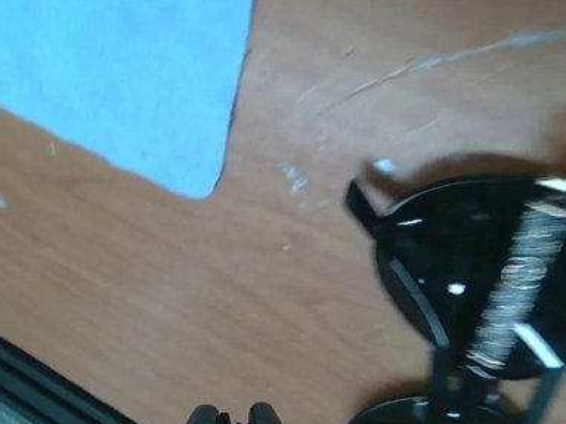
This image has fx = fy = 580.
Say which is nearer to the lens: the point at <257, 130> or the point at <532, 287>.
the point at <532, 287>
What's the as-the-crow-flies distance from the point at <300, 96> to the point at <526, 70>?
5.2 cm
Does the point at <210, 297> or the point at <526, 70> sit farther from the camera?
the point at <210, 297>
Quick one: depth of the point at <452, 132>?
13.8 cm
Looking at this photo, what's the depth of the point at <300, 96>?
14.9 cm
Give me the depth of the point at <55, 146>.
19.5 cm
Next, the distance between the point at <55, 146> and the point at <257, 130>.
8.0 cm
